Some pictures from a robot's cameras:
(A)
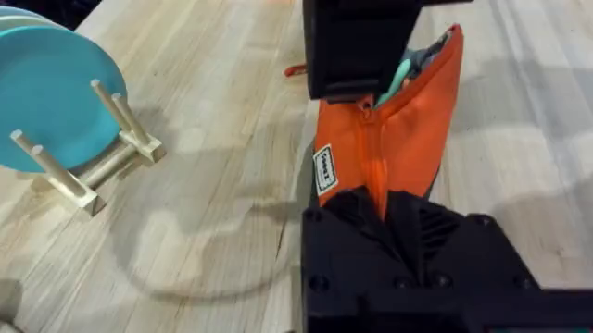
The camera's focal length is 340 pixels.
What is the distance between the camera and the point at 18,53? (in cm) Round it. roughly 23 cm
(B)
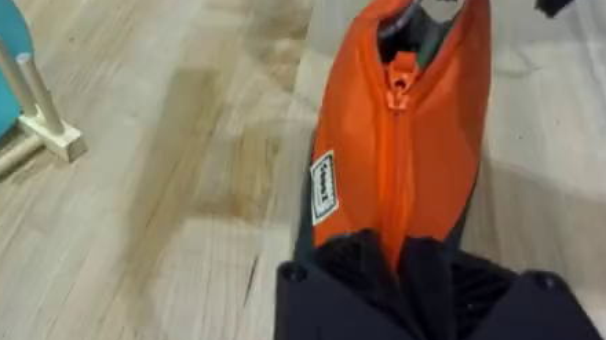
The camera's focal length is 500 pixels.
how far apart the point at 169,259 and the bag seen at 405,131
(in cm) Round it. roughly 14 cm
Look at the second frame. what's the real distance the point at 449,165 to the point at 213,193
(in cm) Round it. roughly 14 cm
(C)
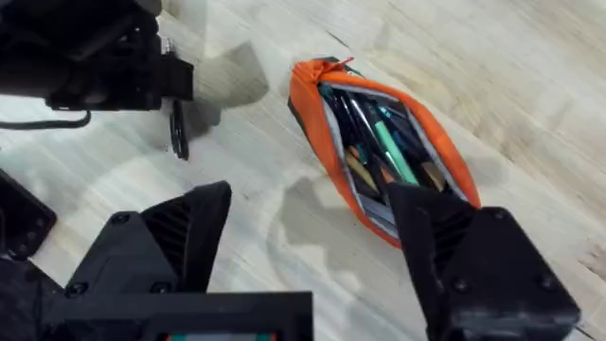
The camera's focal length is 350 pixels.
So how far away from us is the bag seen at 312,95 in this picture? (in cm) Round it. roughly 31 cm
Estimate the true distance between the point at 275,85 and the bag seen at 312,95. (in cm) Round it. roughly 11 cm
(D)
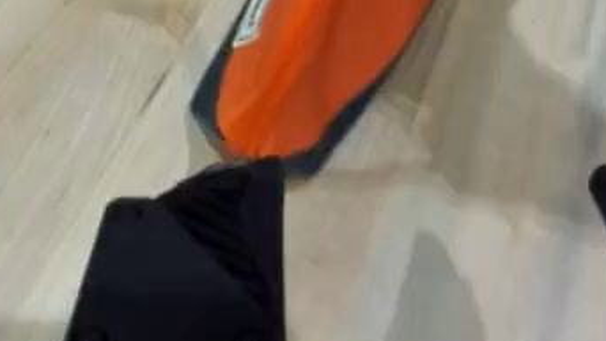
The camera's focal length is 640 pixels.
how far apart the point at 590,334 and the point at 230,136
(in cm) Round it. roughly 22 cm
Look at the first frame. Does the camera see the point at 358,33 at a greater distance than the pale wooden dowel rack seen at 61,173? no
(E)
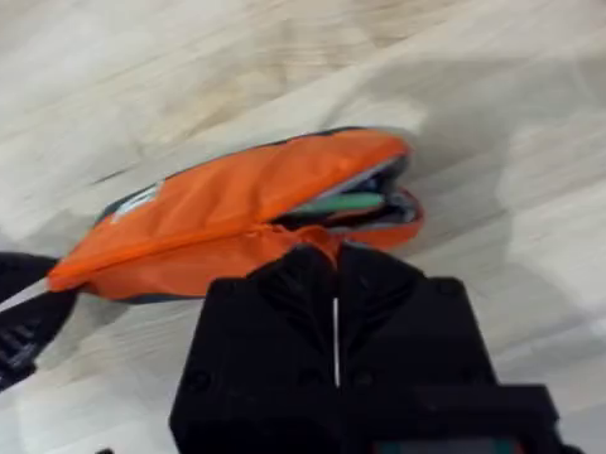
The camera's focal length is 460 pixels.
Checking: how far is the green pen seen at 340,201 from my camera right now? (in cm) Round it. roughly 25 cm
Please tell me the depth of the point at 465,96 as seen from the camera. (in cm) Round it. roughly 30 cm
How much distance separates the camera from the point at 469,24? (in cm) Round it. roughly 29 cm
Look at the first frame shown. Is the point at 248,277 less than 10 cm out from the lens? no
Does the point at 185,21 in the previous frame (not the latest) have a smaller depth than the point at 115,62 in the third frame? no
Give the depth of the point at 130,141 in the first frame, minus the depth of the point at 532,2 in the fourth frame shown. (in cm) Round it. -12 cm
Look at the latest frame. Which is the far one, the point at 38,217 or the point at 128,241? the point at 38,217
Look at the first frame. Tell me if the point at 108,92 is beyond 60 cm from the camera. no
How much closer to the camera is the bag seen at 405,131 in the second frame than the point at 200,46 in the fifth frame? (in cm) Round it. 10 cm
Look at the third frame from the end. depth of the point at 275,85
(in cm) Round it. roughly 40 cm
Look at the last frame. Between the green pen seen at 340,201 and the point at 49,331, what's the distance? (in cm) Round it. roughly 19 cm
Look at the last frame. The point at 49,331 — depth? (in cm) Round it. roughly 28 cm
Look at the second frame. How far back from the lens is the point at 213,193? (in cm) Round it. roughly 30 cm
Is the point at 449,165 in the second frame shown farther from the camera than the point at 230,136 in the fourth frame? no
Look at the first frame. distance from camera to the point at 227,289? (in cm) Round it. roughly 24 cm
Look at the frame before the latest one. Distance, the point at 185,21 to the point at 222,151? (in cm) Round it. roughly 8 cm
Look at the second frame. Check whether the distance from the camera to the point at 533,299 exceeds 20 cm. no
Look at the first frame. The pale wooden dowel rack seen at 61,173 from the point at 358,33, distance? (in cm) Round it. roughly 24 cm
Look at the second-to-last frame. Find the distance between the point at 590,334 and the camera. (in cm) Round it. roughly 35 cm
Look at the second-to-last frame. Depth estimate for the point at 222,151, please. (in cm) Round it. roughly 33 cm
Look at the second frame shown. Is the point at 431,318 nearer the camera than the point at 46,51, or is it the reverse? the point at 431,318
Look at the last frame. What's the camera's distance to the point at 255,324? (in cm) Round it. roughly 13 cm
